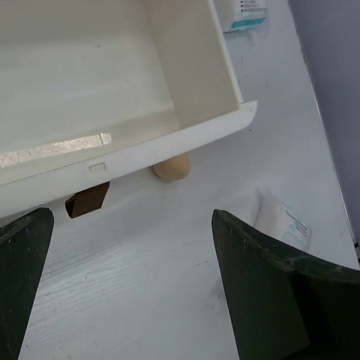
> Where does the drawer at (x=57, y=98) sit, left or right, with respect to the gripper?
Left!
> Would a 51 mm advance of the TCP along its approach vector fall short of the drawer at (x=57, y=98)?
yep
